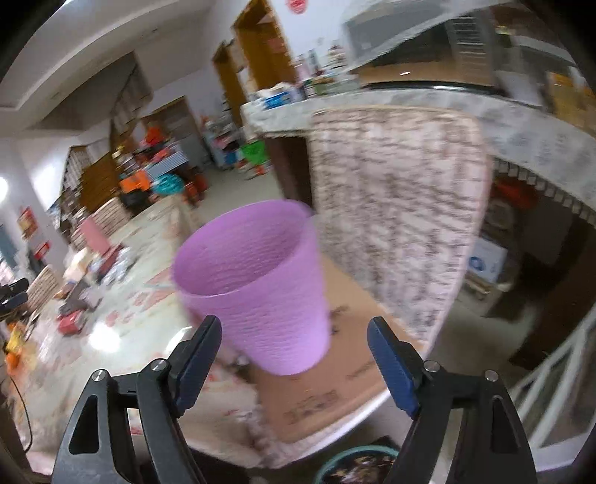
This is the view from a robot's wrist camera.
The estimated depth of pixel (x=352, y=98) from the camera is 26 inches.
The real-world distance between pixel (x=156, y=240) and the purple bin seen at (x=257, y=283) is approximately 15 inches.
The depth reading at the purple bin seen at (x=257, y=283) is 9 inches.
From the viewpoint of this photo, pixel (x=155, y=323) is 10 inches away.
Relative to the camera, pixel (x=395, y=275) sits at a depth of 17 inches.
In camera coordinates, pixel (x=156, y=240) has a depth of 19 inches.
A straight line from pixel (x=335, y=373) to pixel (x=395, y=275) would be 9 inches long.
